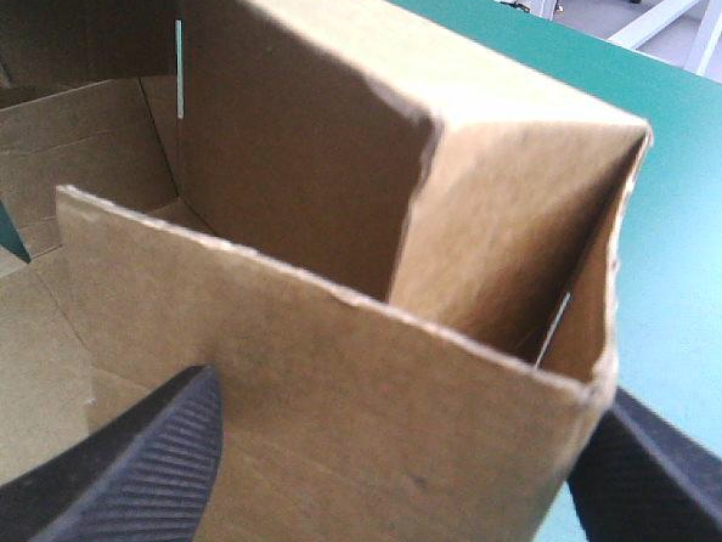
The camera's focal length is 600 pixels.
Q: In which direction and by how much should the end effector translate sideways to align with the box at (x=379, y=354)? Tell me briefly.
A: 0.3 cm left, more or less.
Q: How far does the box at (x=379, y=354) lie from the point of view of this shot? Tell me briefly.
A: 10.4 cm or so.
